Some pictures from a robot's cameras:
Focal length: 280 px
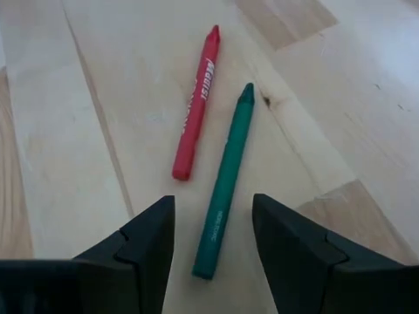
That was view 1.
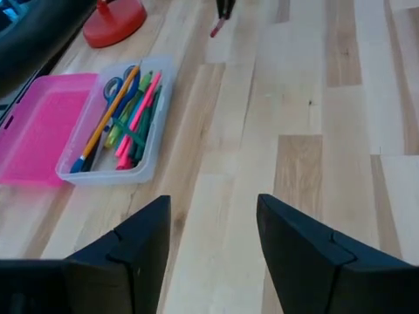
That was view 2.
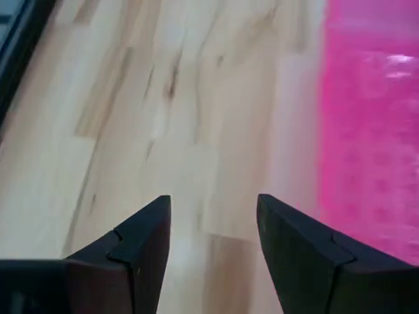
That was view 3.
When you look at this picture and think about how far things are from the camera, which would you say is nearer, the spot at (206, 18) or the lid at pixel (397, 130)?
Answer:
the lid at pixel (397, 130)
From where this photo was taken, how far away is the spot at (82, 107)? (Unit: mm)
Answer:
234 mm
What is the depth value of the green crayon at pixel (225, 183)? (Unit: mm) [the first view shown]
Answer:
114 mm
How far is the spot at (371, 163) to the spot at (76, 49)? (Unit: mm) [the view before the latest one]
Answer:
617 mm
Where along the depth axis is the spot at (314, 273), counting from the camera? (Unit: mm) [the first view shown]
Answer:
65 mm
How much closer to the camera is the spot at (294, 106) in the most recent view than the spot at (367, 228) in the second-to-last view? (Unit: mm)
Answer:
43 mm
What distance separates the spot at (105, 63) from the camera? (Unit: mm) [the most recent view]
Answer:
249 mm
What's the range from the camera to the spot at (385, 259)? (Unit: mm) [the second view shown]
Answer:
62 mm
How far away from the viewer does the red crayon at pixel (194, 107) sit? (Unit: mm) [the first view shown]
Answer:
130 mm
